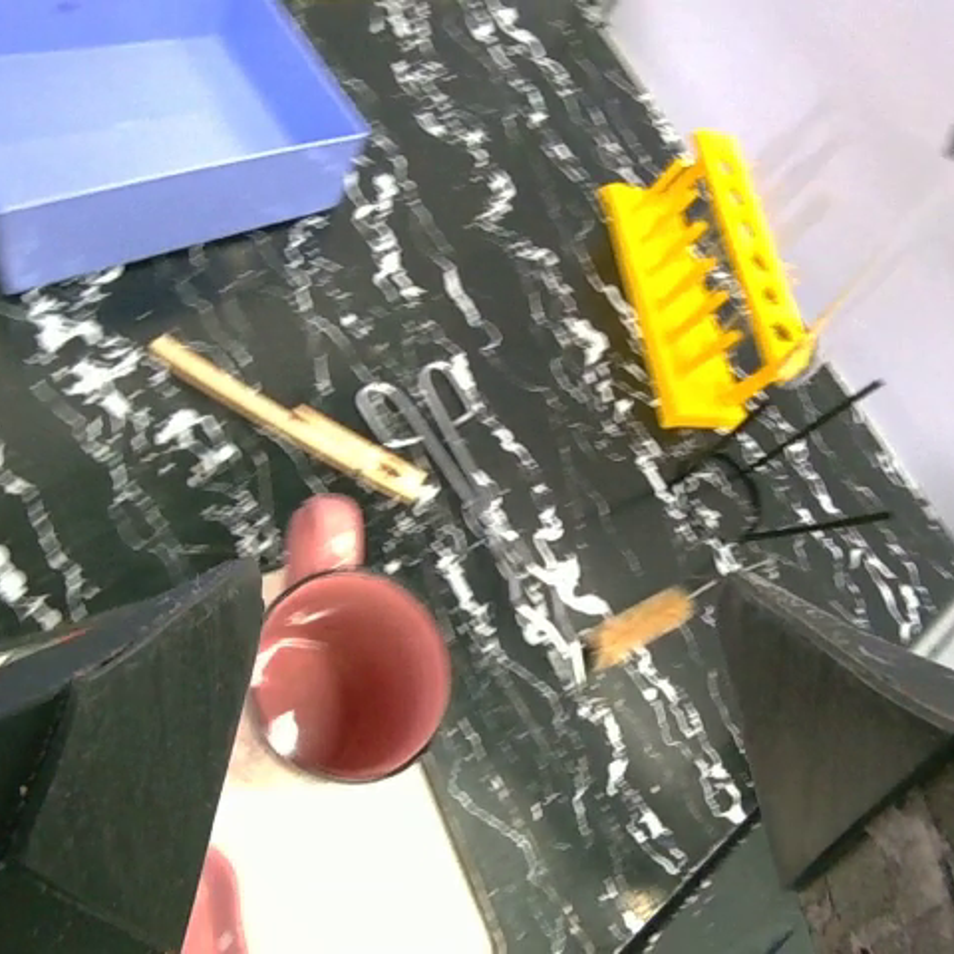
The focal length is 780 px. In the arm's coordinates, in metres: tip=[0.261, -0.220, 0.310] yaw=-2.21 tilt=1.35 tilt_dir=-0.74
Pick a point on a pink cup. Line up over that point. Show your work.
Pink cup: pixel (350, 676)
Where the gripper would land: (237, 758)
Error right in the picture ≈ 0.048 m
Error up in the picture ≈ 0.042 m
Picture right, in the arm's axes = (cos(yaw), sin(yaw)) = (cos(-2.21), sin(-2.21)) = (-0.597, -0.803)
Picture up, in the arm's axes = (-sin(yaw), cos(yaw)) = (0.803, -0.597)
Move = error right × picture right + error up × picture up = 0.048 × (-0.597, -0.803) + 0.042 × (0.803, -0.597) = (0.005, -0.064) m
New position = tip + move = (0.261, -0.220) + (0.005, -0.064) = (0.266, -0.284) m
Length of the move = √(0.005² + (-0.064)²) = 0.064 m
Lined up before moving (within 0.02 m)? 0.064 ≥ 0.02, so no
